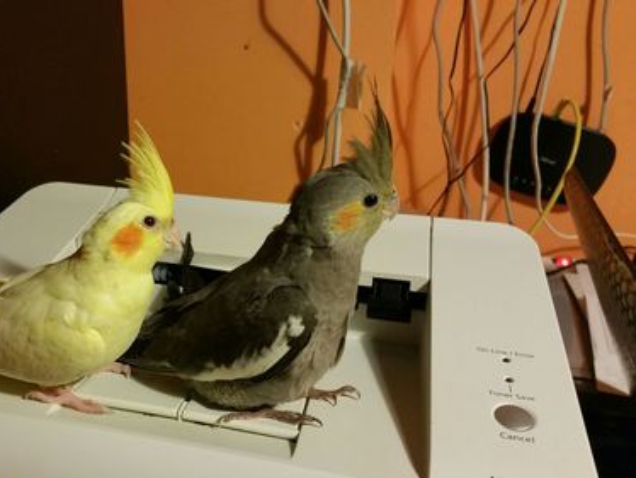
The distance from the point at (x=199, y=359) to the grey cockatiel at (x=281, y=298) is 5.0 cm.
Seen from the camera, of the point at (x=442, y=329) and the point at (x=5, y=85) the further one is the point at (x=5, y=85).
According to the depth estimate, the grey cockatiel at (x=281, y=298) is 50.5 cm from the camera.
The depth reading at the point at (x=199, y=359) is 51.8 cm.
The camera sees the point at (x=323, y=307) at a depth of 51.1 cm.
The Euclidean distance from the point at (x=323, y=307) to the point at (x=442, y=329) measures 6.5 cm.
